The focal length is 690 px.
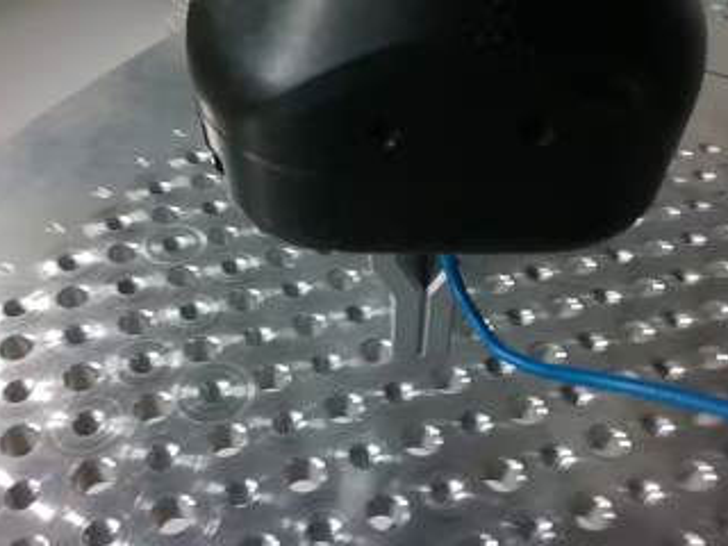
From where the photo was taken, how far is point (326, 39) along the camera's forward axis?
0.075m

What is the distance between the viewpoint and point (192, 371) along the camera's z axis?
0.172 m

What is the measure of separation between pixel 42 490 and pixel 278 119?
0.358 feet

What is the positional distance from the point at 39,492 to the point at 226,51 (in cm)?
11.0

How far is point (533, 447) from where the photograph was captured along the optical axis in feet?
0.533

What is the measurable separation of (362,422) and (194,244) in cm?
7.8

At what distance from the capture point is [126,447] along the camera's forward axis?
15.5cm

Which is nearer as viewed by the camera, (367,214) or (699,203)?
(367,214)

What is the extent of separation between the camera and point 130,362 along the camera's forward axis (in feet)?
0.567

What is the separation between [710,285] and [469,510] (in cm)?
11.0

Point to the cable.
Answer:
[608,381]

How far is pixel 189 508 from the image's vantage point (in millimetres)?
146

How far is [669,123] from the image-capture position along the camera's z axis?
83 millimetres

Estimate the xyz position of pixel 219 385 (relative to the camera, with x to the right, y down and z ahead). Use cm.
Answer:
(-3.5, 2.8, 17.0)

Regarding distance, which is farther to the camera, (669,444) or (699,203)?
(699,203)

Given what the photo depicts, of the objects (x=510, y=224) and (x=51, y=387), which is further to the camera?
(x=51, y=387)

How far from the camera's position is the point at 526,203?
0.287 ft

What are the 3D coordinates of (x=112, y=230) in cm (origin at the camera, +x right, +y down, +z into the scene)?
(-7.5, -1.3, 20.7)
